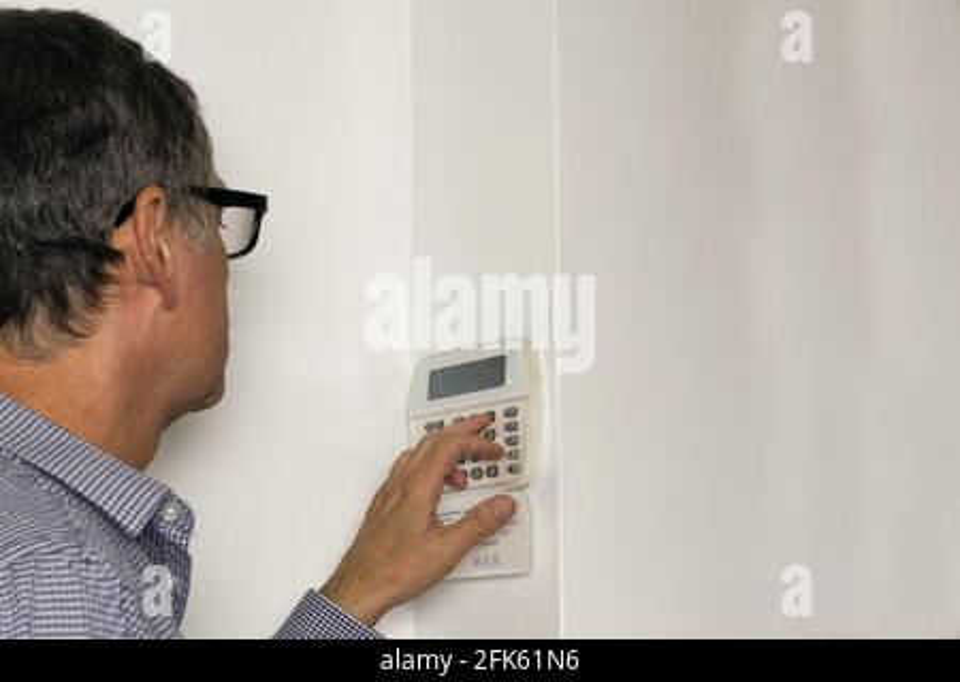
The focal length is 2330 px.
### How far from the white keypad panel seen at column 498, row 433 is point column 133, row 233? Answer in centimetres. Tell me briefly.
Looks like 30 centimetres.

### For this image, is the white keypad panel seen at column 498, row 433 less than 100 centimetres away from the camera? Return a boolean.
false

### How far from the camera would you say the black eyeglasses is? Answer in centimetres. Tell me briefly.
It's about 160 centimetres away.

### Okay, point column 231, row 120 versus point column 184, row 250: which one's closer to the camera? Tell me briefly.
Point column 184, row 250 is nearer.

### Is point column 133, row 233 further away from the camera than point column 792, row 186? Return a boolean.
false

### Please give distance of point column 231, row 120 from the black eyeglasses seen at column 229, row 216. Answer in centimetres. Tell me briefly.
Approximately 15 centimetres.

